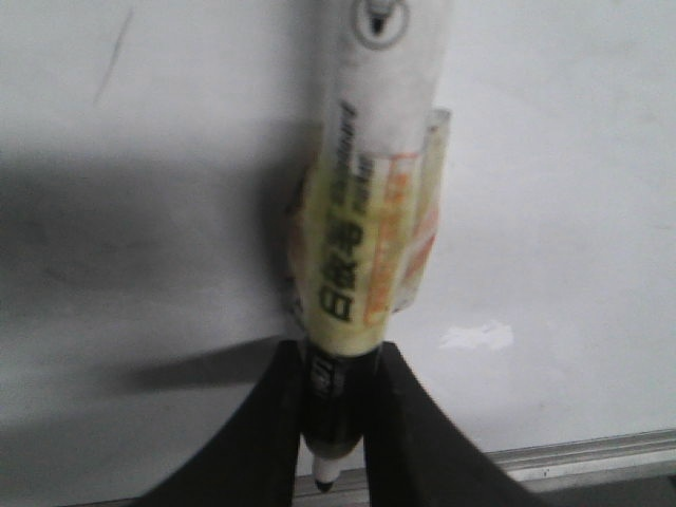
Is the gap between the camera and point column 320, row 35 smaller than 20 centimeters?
yes
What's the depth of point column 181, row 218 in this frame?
10.2 centimeters or so.
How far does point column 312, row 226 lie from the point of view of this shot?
I'd estimate 7.9 centimeters.
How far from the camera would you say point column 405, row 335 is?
Depth: 13.0 centimeters.
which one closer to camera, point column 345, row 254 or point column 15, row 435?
Point column 345, row 254, I think.
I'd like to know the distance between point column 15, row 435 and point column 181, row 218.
My estimate is 7.5 centimeters.
